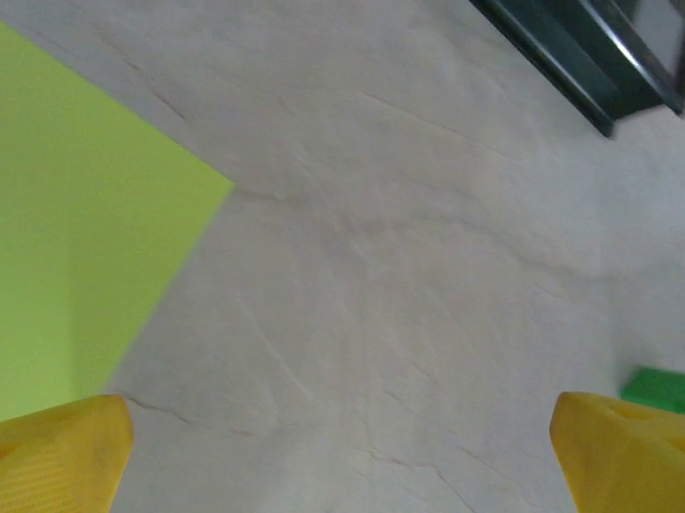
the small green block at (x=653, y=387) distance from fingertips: 257 mm
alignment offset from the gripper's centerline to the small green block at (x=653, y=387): 194 mm to the right and 111 mm down
